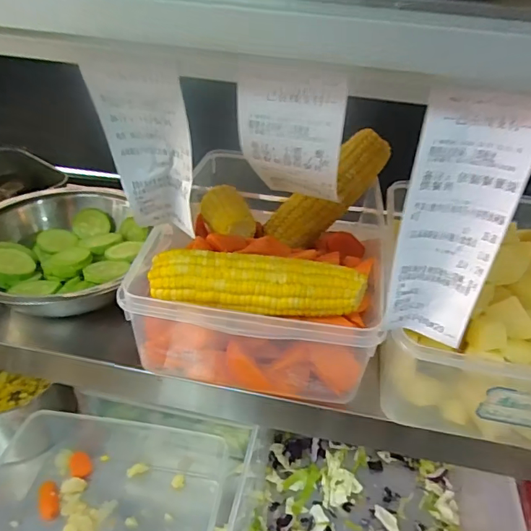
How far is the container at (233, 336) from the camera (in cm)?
45.0
